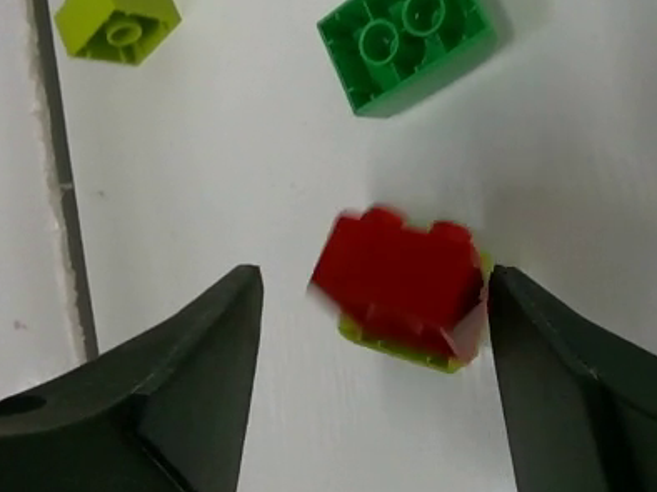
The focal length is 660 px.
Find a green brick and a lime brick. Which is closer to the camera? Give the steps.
Green brick: pixel (412, 30), depth: about 18.1 cm
Lime brick: pixel (119, 14), depth: about 24.4 cm
Comparison: 18.1 < 24.4
Closer to the camera: green brick
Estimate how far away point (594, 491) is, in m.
0.08
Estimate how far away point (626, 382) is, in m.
0.08
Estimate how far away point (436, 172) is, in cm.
20.3
